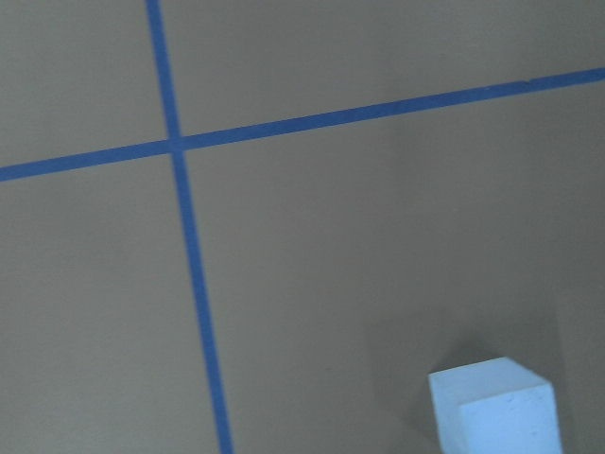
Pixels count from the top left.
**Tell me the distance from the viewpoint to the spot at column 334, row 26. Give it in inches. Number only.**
12.8

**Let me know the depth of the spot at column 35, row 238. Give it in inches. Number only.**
12.5

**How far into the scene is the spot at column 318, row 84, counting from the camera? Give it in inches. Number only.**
12.8

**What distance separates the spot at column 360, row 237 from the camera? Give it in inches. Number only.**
13.0

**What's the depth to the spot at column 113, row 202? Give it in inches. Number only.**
12.6

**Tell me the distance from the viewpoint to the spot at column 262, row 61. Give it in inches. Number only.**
12.7

